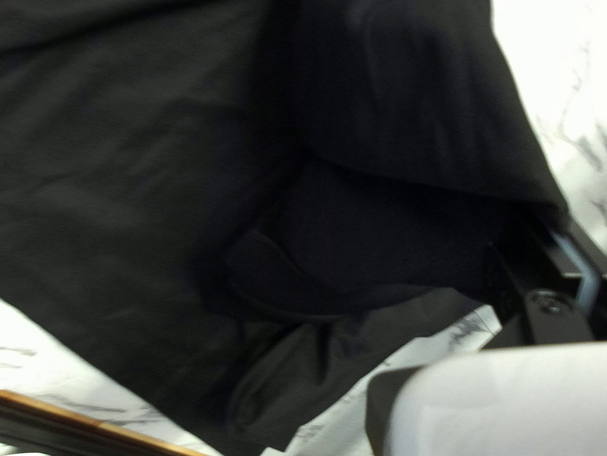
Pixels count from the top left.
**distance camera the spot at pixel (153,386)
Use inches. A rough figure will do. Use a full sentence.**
The estimated depth of the spot at pixel (153,386) from the camera is 16 inches.

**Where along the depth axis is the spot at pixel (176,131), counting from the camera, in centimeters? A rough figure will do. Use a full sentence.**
The z-distance from the camera to the spot at pixel (176,131) is 31 centimeters.

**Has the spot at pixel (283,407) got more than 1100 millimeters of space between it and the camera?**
No.

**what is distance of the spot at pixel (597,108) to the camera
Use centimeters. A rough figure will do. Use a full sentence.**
The spot at pixel (597,108) appears at a camera distance of 47 centimeters.

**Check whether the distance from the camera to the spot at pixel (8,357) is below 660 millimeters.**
Yes.

